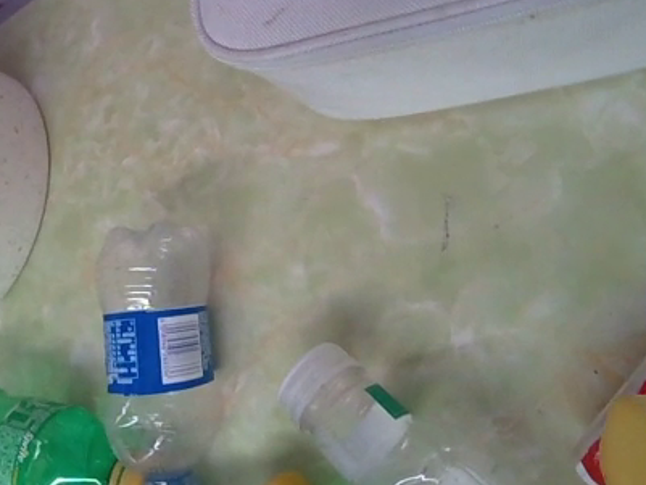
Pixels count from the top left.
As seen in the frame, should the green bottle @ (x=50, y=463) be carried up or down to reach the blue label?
up

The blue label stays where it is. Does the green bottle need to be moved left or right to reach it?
right

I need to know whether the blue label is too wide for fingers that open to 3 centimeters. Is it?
Yes.

